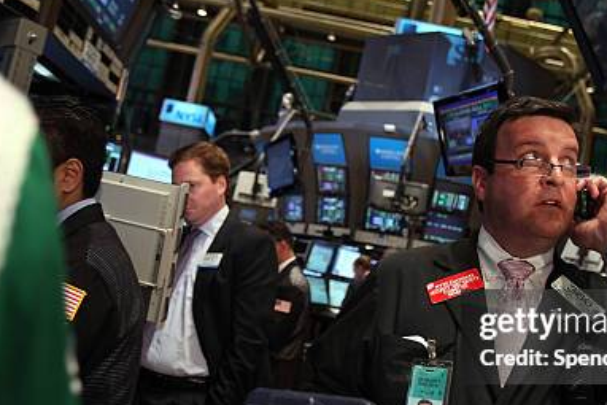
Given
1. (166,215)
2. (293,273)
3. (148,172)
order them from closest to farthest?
1. (166,215)
2. (293,273)
3. (148,172)

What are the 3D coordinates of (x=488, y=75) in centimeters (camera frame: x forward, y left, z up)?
(1159, -300, 206)

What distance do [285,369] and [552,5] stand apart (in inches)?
571

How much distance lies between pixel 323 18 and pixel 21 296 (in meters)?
15.3

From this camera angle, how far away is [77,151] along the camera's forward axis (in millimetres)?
2133

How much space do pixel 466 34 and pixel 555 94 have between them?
561 cm

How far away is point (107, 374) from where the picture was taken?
6.59 feet

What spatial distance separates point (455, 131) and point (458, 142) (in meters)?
0.13

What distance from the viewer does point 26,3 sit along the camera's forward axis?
297cm

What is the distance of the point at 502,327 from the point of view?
176 cm

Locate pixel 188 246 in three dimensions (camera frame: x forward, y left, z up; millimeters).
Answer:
(3613, 560, -220)

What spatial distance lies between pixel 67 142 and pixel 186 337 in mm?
1489

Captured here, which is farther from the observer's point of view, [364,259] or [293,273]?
[364,259]

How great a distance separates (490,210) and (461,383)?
510 millimetres

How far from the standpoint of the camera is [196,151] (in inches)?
143

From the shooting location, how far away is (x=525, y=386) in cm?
165

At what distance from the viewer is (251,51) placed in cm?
1788

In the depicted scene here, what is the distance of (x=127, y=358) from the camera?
207 cm

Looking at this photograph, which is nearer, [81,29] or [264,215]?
[81,29]

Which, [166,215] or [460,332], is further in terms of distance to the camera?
[166,215]

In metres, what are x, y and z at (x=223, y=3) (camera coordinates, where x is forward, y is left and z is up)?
(15.12, 1.61, 4.04)

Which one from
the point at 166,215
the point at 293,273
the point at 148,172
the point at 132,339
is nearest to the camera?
the point at 132,339

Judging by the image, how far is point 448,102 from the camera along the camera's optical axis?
7071 millimetres
